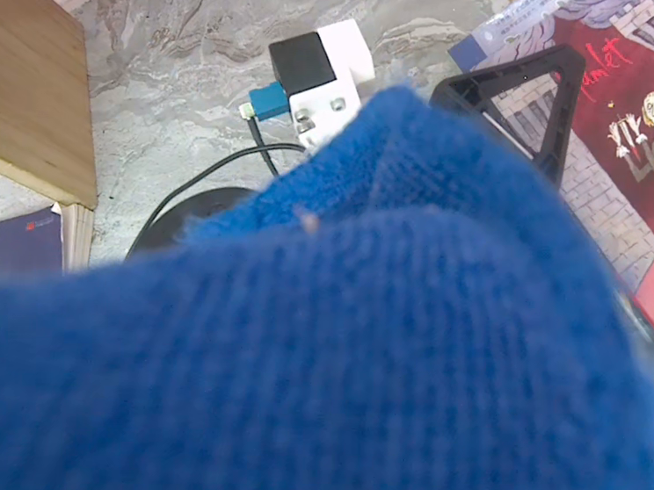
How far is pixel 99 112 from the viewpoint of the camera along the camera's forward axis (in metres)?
0.587

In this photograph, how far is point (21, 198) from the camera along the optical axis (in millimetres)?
587

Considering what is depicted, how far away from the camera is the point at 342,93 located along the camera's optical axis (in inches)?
11.50

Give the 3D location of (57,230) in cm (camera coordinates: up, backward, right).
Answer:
(1.3, -52.6, -20.3)

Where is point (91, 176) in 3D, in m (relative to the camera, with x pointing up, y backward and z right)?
(0.056, -0.557, -0.190)

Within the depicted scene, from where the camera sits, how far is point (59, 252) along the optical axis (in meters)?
0.519

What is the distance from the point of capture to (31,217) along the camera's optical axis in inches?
21.17

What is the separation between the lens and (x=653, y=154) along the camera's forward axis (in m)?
0.309

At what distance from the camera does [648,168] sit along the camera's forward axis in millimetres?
308

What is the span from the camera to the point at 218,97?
53.4 cm

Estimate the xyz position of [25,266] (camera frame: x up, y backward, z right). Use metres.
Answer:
(-0.014, -0.525, -0.225)

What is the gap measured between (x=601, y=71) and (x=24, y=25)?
47.3 centimetres

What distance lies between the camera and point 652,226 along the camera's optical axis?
11.73 inches
